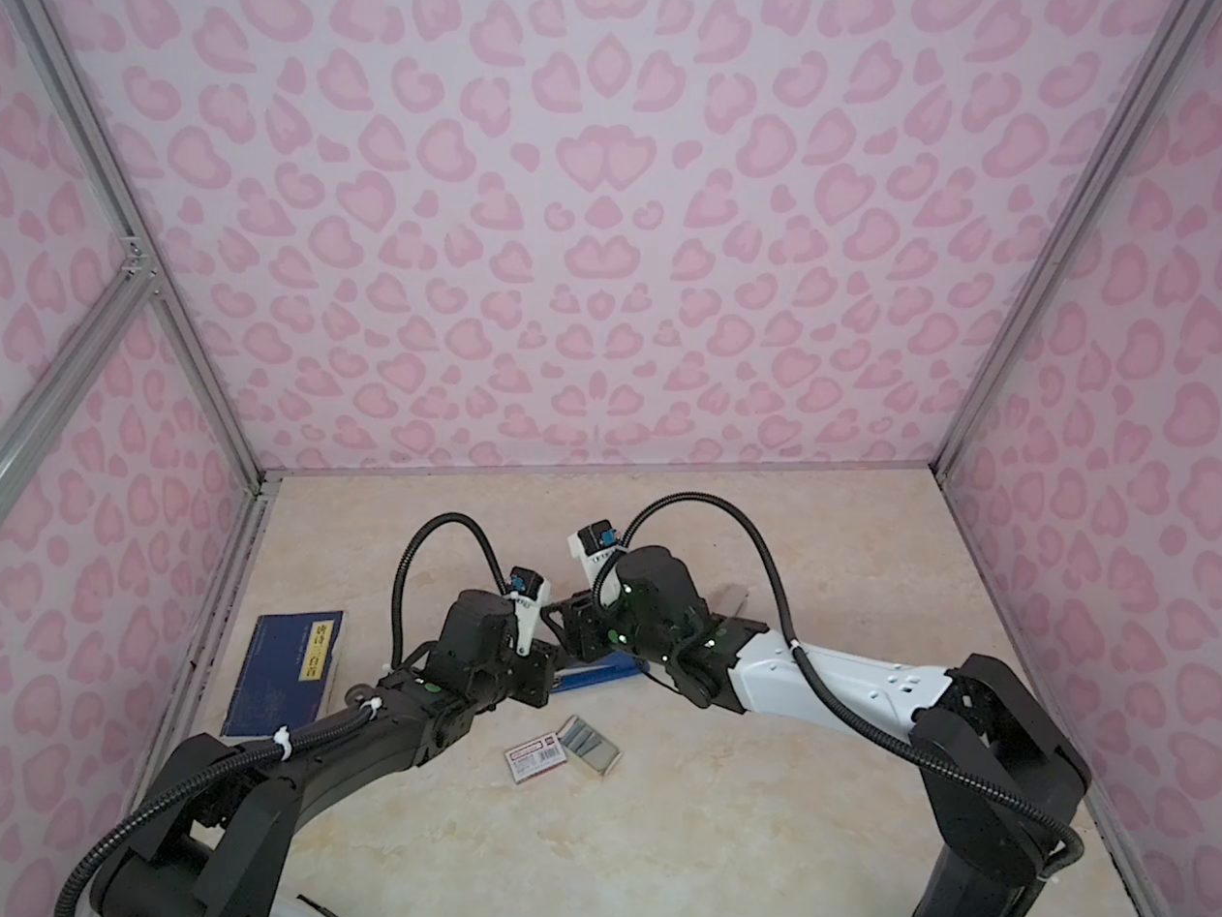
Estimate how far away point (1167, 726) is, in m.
0.842
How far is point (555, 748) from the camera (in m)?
0.912
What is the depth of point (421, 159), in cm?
88.3
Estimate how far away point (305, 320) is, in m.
1.041
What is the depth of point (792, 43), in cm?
79.9
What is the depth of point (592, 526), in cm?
77.6
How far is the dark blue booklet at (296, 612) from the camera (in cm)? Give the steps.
Opposite edges: (259, 614), (332, 611)
Real size ≈ 10.6 cm
Size in the image = sqrt((332 - 259)^2 + (614 - 611)^2) = 73 px
Focal length ≈ 720 px
Depth = focal length * real size / size in the image = 720 * 10.6 / 73 = 104.5 cm
